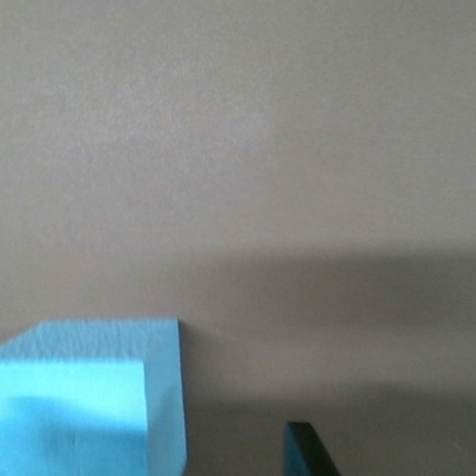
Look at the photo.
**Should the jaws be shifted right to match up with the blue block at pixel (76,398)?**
no

